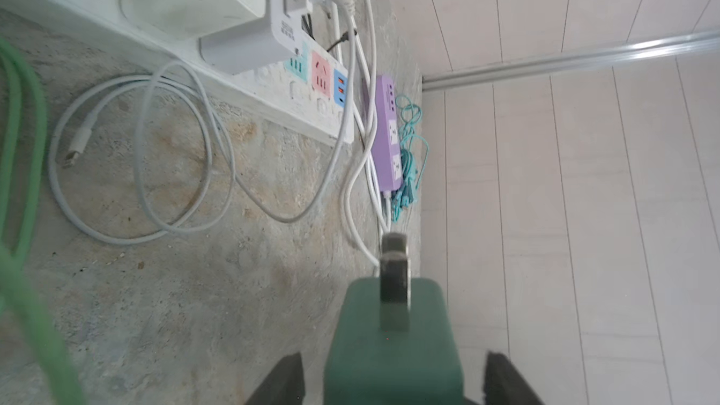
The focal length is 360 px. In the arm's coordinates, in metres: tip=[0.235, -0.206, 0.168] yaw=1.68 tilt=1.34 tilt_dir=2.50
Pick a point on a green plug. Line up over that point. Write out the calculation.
Green plug: at (395, 381)
Where the gripper would land: (4, 351)
Error right in the picture ≈ -0.021 m (as if seen from straight overhead; perspective puts the point's pixel right of the landing spot)
Error up in the picture ≈ 0.002 m
Picture right, in the arm's axes = (cos(yaw), sin(yaw)) = (cos(1.68), sin(1.68)) = (-0.109, 0.994)
Picture up, in the arm's axes = (-sin(yaw), cos(yaw)) = (-0.994, -0.109)
Move = error right · picture right + error up · picture up = -0.021 · (-0.109, 0.994) + 0.002 · (-0.994, -0.109) = (0.000, -0.021) m
Goal = tip + move = (0.235, -0.206) + (0.000, -0.021) = (0.235, -0.227) m
Length of the move = √(0.000² + (-0.021)²) = 0.021 m
Already lined up (within 0.02 m)? 0.021 ≥ 0.02, so no
